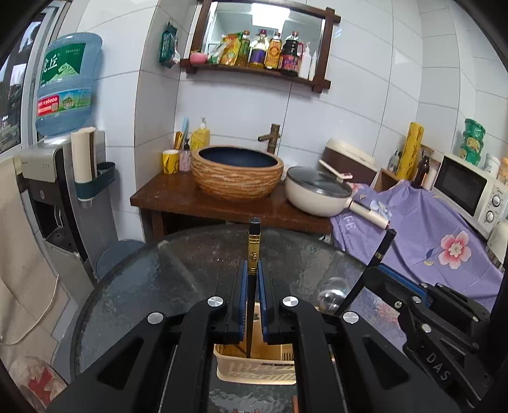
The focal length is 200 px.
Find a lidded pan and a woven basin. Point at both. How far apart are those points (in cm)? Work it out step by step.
Lidded pan: at (317, 194), depth ≈ 66.0 cm
Woven basin: at (237, 172), depth ≈ 63.7 cm
Difference in the image plane ≈ 29.1 cm
Depth difference = 66.0 - 63.7 = 2.3 cm
Total distance = √(difference in the image plane² + depth difference²) = √(29.1² + 2.3²) = 29.2 cm
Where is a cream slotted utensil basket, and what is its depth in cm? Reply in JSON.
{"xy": [254, 372], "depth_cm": 17.2}
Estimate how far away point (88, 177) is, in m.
0.452
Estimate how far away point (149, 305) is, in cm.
31.3
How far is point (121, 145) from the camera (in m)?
0.601
